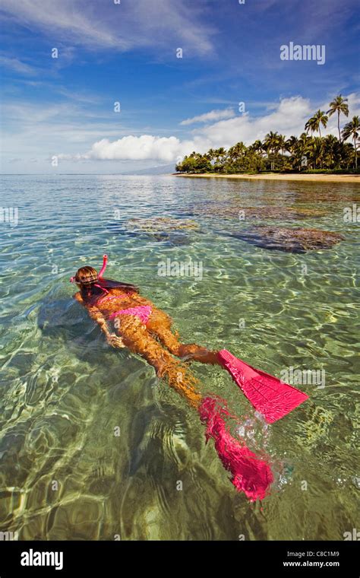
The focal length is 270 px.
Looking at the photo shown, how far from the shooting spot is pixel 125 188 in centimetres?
5841

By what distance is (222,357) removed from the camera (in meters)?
4.62

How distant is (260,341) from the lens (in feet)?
19.1

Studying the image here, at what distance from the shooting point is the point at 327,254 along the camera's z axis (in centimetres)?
1120

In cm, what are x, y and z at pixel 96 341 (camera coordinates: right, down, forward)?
(-180, 113, 585)

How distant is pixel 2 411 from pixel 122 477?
2299 millimetres

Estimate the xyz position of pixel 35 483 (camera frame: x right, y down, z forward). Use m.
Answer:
(-1.77, 2.37, 3.32)

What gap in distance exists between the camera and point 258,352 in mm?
5465

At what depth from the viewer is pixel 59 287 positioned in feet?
27.9

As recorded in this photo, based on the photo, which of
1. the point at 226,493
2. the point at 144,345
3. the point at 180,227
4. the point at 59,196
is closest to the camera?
the point at 226,493

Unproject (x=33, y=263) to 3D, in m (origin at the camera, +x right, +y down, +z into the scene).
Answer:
(-5.72, -0.99, 10.59)

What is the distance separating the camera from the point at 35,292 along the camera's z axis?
8227mm

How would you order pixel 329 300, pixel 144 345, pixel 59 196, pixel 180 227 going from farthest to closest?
pixel 59 196 → pixel 180 227 → pixel 329 300 → pixel 144 345

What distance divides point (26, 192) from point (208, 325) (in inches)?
1969

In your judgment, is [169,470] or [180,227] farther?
[180,227]

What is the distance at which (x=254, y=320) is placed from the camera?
6.61 metres

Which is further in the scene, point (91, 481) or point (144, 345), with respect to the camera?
point (144, 345)

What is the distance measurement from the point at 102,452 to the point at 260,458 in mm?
2050

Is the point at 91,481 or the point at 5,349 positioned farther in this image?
the point at 5,349

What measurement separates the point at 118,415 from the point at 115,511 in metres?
1.29

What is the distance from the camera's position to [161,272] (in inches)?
388

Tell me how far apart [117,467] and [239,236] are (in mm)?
12952

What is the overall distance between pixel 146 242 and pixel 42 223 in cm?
912
